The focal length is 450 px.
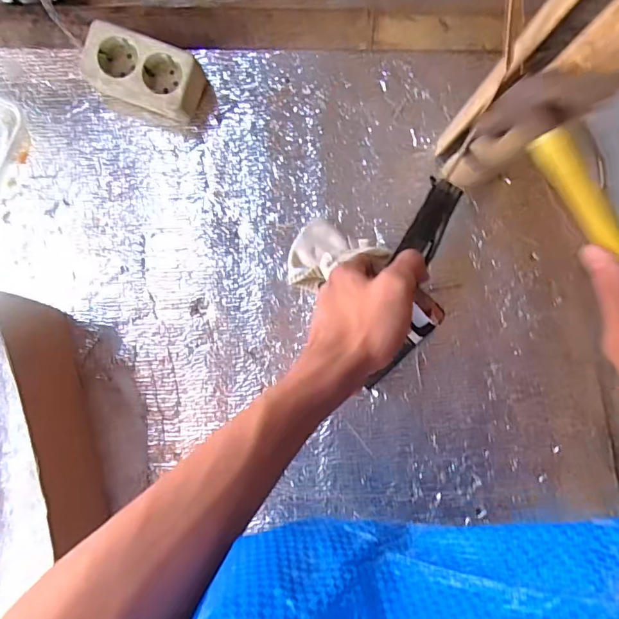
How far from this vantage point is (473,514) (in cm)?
41.5

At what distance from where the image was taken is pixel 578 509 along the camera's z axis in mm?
416

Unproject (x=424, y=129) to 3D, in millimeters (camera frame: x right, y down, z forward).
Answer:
(118, -185, 461)

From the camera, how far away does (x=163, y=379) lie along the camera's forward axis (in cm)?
42.8

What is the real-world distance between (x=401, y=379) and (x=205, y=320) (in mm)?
198

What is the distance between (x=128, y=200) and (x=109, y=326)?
0.13 meters

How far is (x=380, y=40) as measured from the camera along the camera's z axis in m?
0.46

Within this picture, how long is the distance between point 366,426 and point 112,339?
0.846 ft

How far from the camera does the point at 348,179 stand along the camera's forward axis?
1.505 ft

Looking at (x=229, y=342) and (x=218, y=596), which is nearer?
(x=218, y=596)

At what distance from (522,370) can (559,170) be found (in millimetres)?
208

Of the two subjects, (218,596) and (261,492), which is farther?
(261,492)

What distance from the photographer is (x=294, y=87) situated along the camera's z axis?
463 millimetres

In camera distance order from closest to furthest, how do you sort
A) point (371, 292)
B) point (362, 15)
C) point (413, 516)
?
point (371, 292) < point (413, 516) < point (362, 15)

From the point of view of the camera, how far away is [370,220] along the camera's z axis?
453 mm

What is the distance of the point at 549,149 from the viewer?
0.946ft

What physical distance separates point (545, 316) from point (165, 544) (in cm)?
38.7

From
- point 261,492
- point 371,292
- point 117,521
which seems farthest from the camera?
point 371,292

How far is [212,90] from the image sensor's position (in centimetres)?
46.1

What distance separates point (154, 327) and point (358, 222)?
0.743 ft

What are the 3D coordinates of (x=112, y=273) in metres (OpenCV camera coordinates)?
(-0.195, -0.035, 0.442)

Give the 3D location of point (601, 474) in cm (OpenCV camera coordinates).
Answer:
(27.3, 15.4, 41.8)
